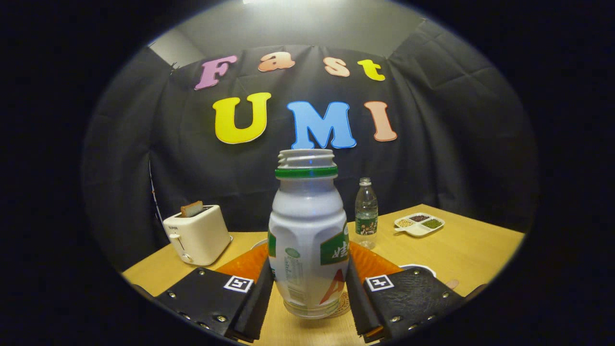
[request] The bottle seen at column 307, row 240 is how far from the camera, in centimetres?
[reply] ~8.1 cm
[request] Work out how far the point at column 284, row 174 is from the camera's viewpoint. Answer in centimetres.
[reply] ~8.9 cm
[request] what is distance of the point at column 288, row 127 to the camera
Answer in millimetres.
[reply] ~672 mm
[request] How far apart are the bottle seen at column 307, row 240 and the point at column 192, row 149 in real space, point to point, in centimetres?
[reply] ~75.7 cm
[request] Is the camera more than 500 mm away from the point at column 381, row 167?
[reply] Yes
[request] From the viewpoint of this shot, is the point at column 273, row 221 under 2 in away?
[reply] No
